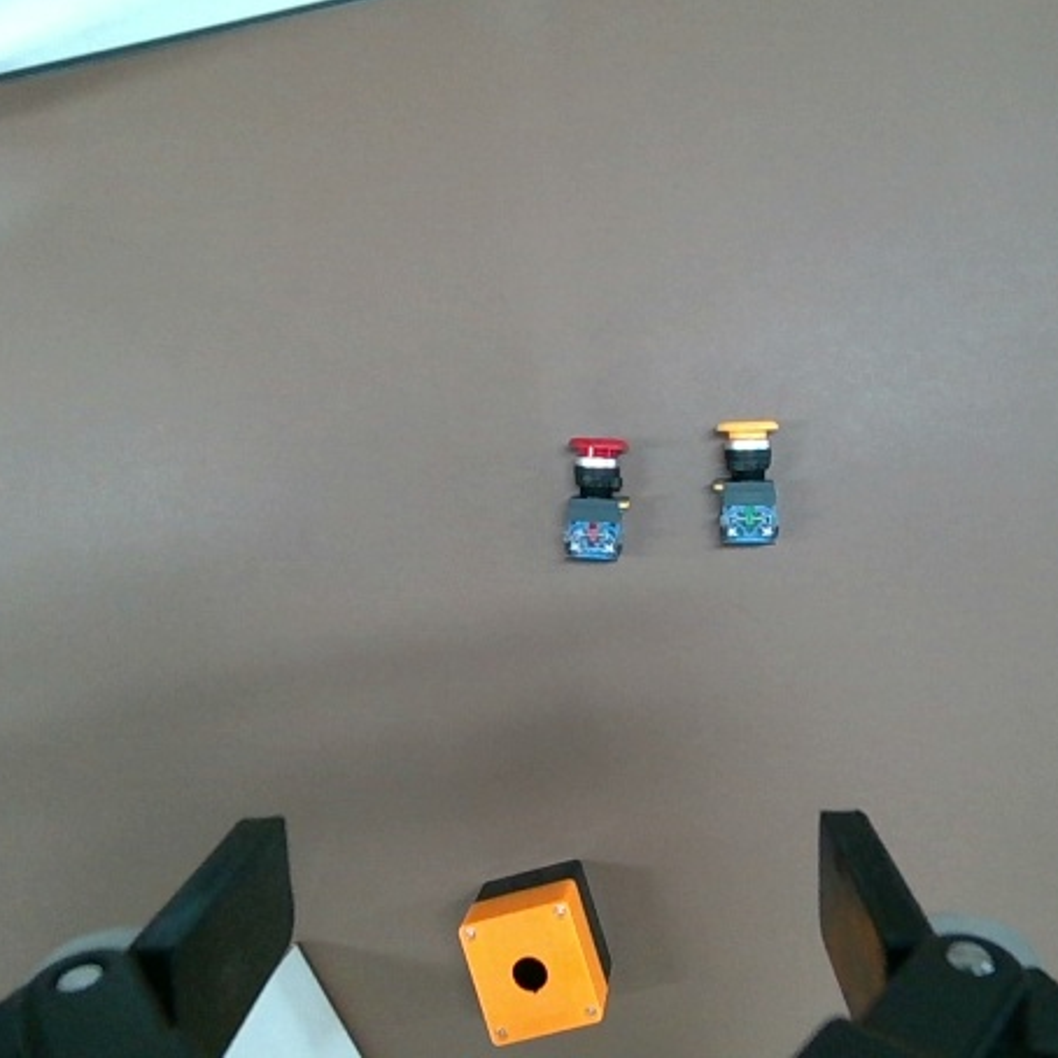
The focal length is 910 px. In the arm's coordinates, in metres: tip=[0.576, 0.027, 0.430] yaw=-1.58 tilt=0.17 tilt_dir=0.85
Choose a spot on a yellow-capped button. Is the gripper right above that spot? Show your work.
Yellow-capped button: pixel (746, 490)
Spot straight below the gripper: (675, 587)
Error right in the picture ≈ 0.047 m
Error up in the picture ≈ 0.062 m
Picture right, in the arm's axes = (cos(yaw), sin(yaw)) = (cos(-1.58), sin(-1.58)) = (-0.009, -1.000)
Picture up, in the arm's axes = (-sin(yaw), cos(yaw)) = (1.000, -0.009)
Move = error right × picture right + error up × picture up = 0.047 × (-0.009, -1.000) + 0.062 × (1.000, -0.009) = (0.062, -0.048) m
Goal = tip + move = (0.576, 0.027) + (0.062, -0.048) = (0.638, -0.021) m
Distance to move = √(0.062² + (-0.048)²) = 0.078 m
Lined up (within 0.02 m)? 0.078 ≥ 0.02, so no
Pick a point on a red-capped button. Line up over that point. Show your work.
Red-capped button: pixel (595, 499)
Spot straight below the gripper: (675, 587)
Error right in the picture ≈ -0.048 m
Error up in the picture ≈ 0.058 m
Picture right, in the arm's axes = (cos(yaw), sin(yaw)) = (cos(-1.58), sin(-1.58)) = (-0.009, -1.000)
Picture up, in the arm's axes = (-sin(yaw), cos(yaw)) = (1.000, -0.009)
Move = error right × picture right + error up × picture up = -0.048 × (-0.009, -1.000) + 0.058 × (1.000, -0.009) = (0.058, 0.047) m
Goal = tip + move = (0.576, 0.027) + (0.058, 0.047) = (0.634, 0.074) m
Distance to move = √(0.058² + 0.047²) = 0.075 m
Already lined up (within 0.02 m)? 0.075 ≥ 0.02, so no
